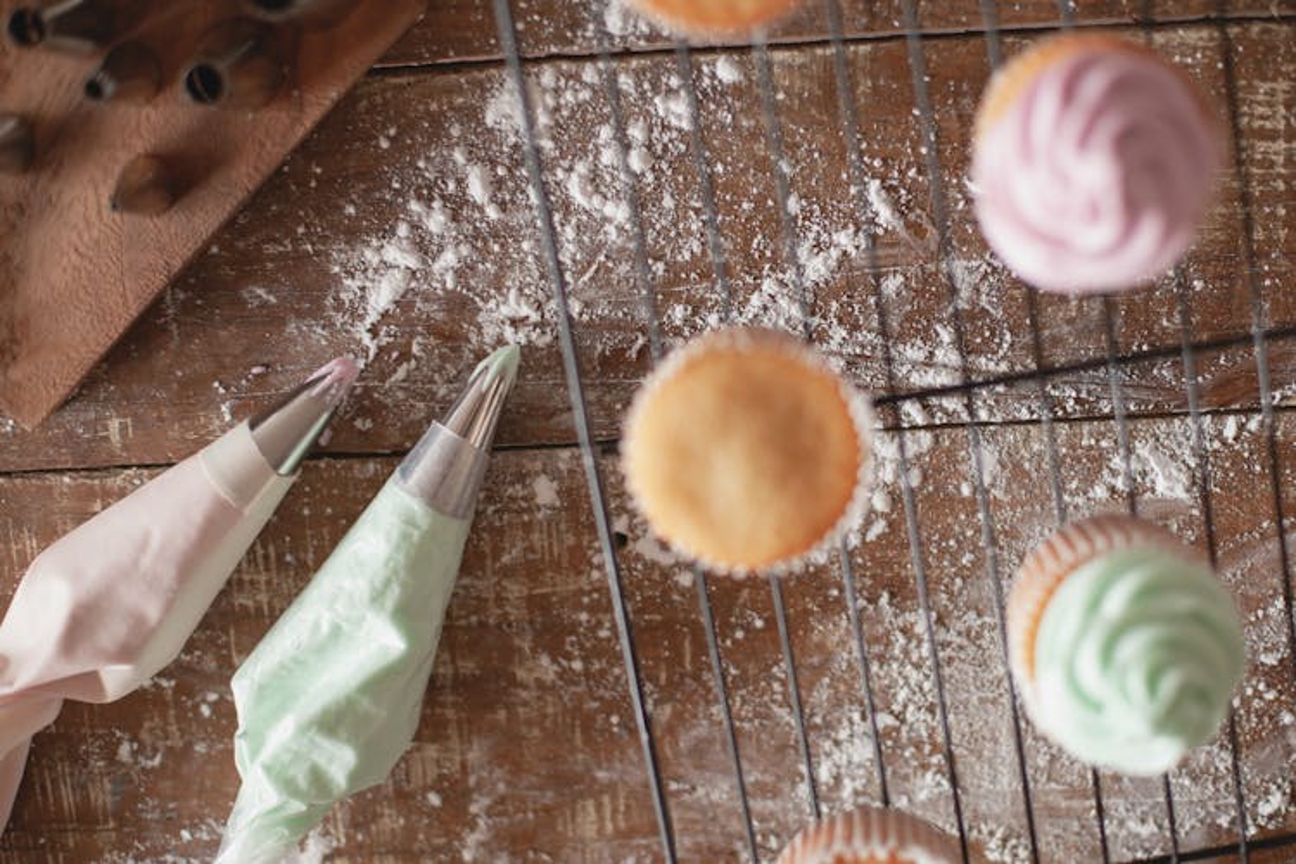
I need the length of the metal piping tip located at (462, 439). Tell me briefly.
Around 57 millimetres, longest side.
Please tell me the depth of the metal piping tip located at (462, 439) as seen from the camera. Tell me briefly.
Approximately 592 millimetres.
With the gripper opened to 10 millimetres, will the metal piping tip located at (462, 439) fit between the fingers? Yes or no?
no
Determine the physical width of the cupcake located at (1122, 643). Tell me briefly.
Best guess: 66 millimetres.
